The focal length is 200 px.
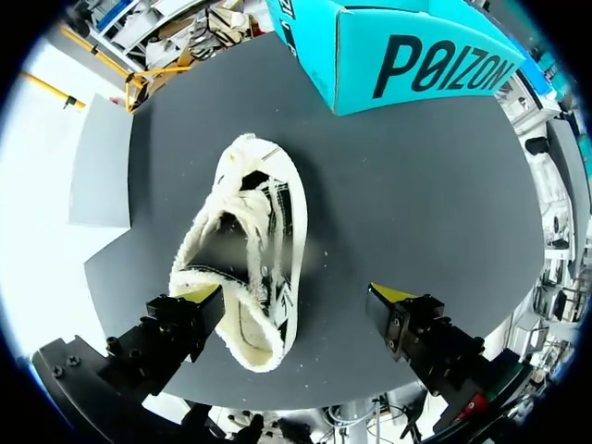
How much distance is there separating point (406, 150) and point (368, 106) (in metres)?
0.07

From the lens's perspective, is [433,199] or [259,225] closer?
[259,225]

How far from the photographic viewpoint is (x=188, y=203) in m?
0.25

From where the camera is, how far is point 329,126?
0.22m

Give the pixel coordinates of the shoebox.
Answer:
[407,47]

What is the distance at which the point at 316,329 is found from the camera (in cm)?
20.9

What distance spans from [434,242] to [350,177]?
133mm

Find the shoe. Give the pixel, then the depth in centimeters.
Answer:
[242,251], 13.4 centimeters

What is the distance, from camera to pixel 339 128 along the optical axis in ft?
0.73

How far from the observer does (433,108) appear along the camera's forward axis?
7.97 inches

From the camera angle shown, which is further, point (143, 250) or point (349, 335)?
point (143, 250)

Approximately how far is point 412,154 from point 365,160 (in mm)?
65

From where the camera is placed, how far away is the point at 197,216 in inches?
5.86

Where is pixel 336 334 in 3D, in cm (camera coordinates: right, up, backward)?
(4.8, -13.9, -20.5)

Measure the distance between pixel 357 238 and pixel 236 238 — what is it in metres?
0.13

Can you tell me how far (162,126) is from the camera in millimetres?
274

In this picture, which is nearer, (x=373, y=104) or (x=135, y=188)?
(x=373, y=104)

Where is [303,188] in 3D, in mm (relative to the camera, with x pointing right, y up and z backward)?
(8, 36, -223)

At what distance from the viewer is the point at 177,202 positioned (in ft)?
0.83
